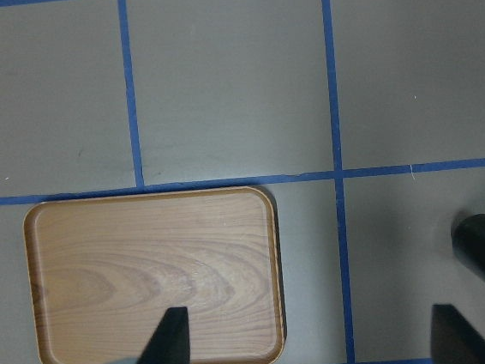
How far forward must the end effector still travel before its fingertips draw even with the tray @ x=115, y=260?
Around 0.327 m forward.
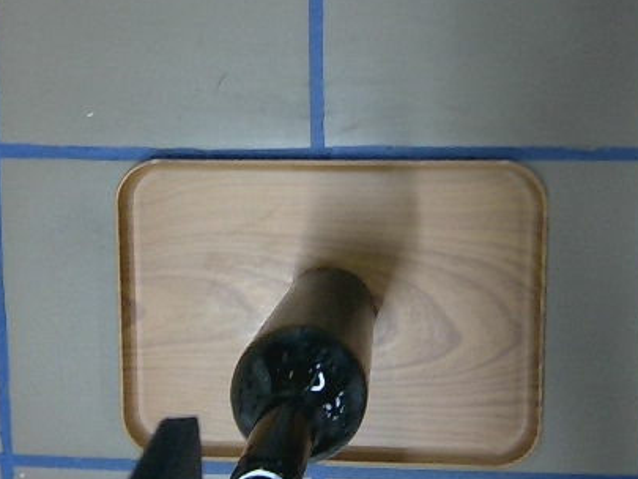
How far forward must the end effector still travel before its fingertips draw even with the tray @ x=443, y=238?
Around 0.365 m forward.
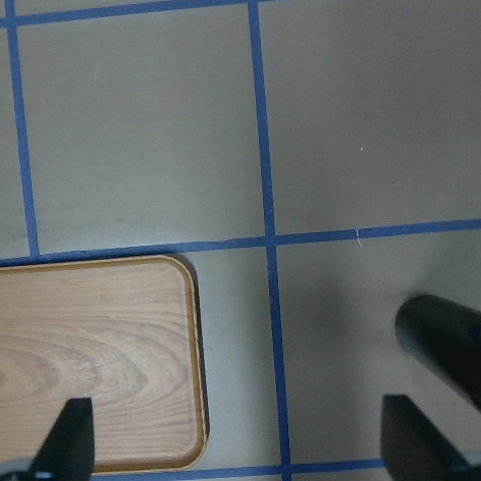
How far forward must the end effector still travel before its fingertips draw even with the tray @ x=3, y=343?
Around 0.327 m forward.
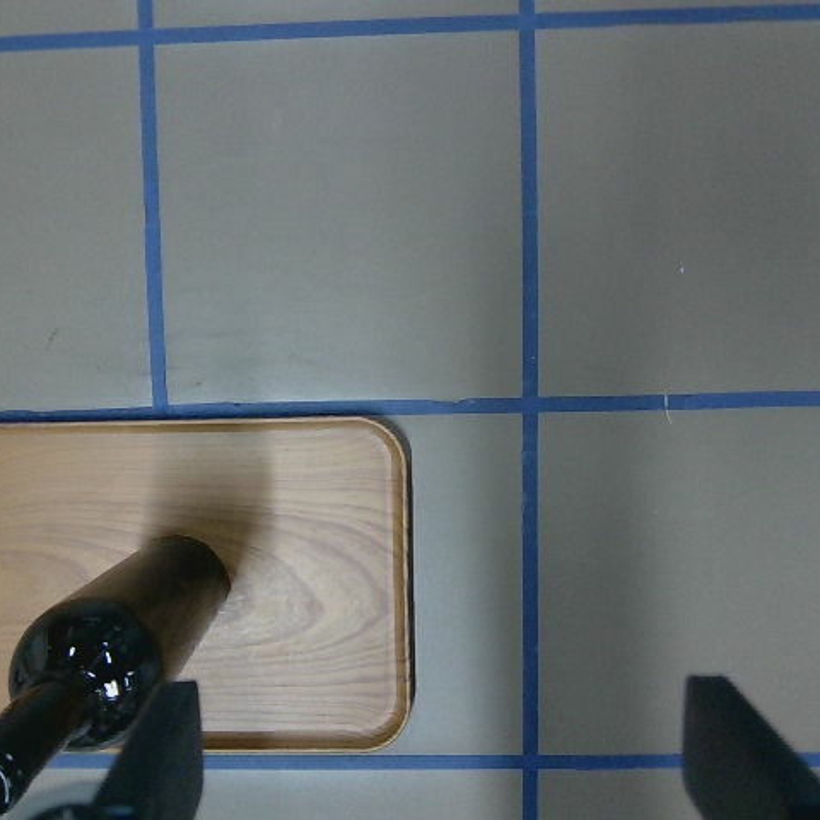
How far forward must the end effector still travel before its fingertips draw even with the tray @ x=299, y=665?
Around 0.359 m forward.
